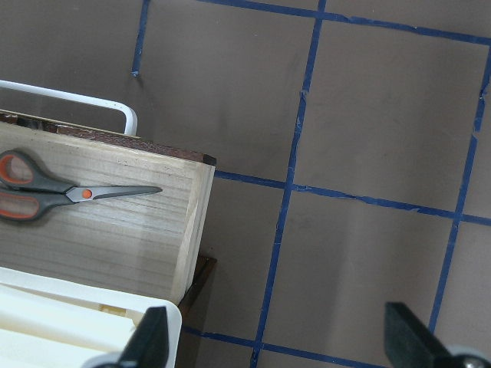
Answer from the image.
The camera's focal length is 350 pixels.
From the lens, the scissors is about 395 mm away.
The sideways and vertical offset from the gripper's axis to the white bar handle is 129 mm left and 104 mm up.
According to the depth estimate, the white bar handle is 359 mm from the camera.
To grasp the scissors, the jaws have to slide left.
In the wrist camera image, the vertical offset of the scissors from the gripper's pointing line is 26 mm up.
